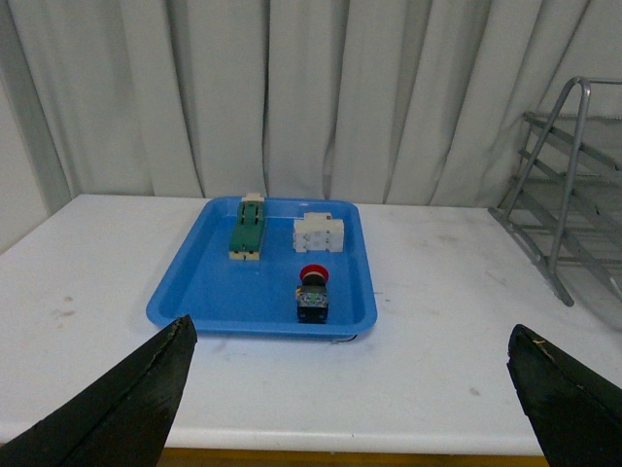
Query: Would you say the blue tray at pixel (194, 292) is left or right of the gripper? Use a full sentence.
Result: To center on the blue tray at pixel (194, 292), the arm must translate left.
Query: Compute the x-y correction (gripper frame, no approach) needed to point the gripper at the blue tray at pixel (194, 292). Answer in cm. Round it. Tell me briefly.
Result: Move 16 cm to the left and 24 cm down.
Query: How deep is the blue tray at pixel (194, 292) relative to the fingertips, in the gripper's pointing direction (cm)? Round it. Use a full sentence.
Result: The along-axis distance from the fingertips to the blue tray at pixel (194, 292) works out to 33 cm.
